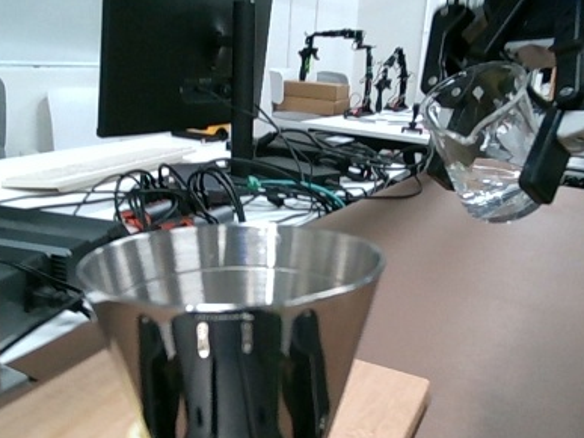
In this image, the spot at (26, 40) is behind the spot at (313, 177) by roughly 129.6 cm.
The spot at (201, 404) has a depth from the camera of 8.5 cm.
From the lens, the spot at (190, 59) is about 101.2 cm away.
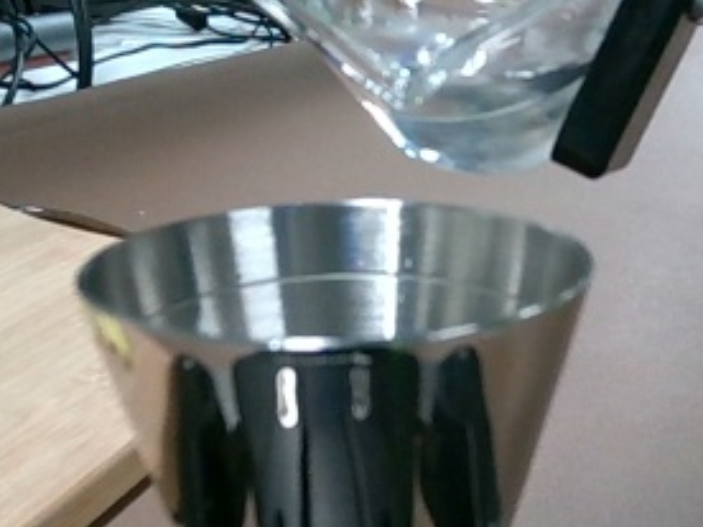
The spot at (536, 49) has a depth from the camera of 16.3 cm.
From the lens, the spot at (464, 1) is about 21.5 cm away.
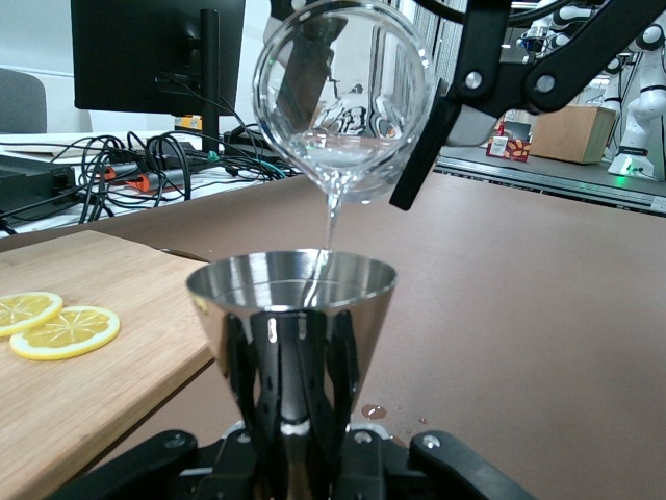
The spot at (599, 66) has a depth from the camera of 16.5 cm.
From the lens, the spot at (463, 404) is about 27.0 cm away.
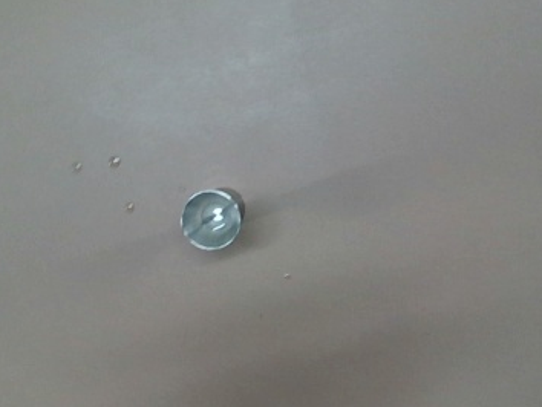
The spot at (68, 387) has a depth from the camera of 60.8 cm.
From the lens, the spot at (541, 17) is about 57.5 cm away.
